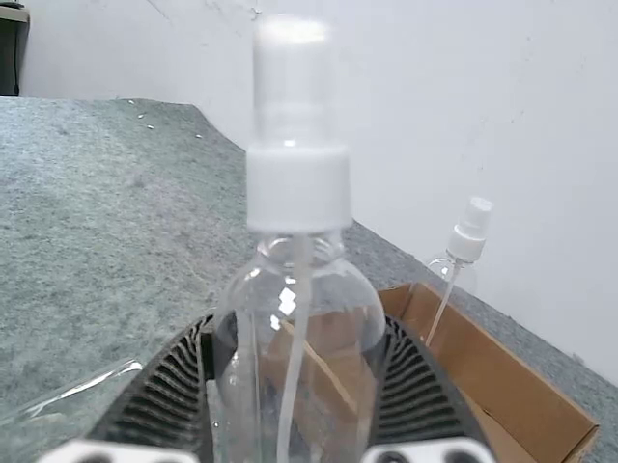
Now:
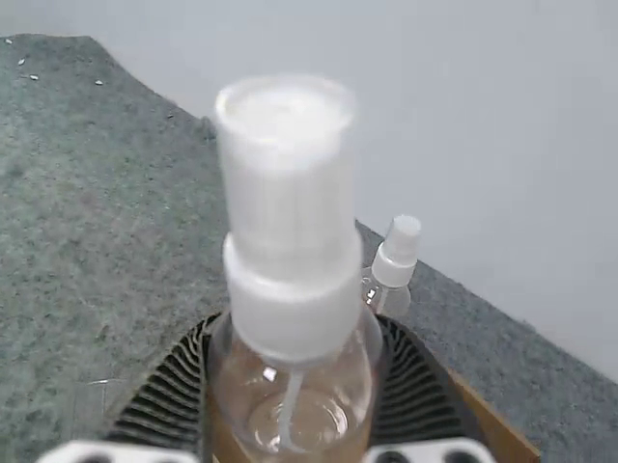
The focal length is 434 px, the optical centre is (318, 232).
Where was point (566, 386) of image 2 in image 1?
[617, 410]
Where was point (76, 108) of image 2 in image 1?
[182, 150]
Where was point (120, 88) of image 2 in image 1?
[215, 141]
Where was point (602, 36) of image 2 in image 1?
out of view
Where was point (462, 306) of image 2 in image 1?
[513, 334]
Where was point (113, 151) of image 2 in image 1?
[211, 182]
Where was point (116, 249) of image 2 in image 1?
[217, 244]
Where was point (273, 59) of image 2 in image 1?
[348, 120]
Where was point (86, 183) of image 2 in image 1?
[192, 199]
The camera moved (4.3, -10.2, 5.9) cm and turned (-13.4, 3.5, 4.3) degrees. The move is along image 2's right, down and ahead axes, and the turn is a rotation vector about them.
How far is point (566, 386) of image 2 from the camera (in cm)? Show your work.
In image 1: (617, 410)
Lens distortion: small
Without the rotation = (617, 410) rotated by (13.4, -3.5, -4.3) degrees = (572, 276)
Parallax in y = 276 - 386 = -110 px
Pixels from centre = 276 - 232 = 44 px
Depth = (focal length · move down - pixels from centre · move ahead) / parallax = (434 · (-10.2) - 44 · 5.9) / (-110) = (-4426.8 - 259.6) / (-110) = -4686.4 / (-110) = 42.6 cm
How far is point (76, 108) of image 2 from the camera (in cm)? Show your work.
In image 1: (182, 150)
Lens distortion: small
Without the rotation = (182, 150) rotated by (13.4, -3.5, -4.3) degrees = (130, 48)
Parallax in y = 48 - 108 = -60 px
Pixels from centre = 48 - 232 = -184 px
Depth = (focal length · move down - pixels from centre · move ahead) / parallax = (434 · (-10.2) - (-184) · 5.9) / (-60) = (-4426.8 - (-1085.6)) / (-60) = -3341.2 / (-60) = 55.7 cm
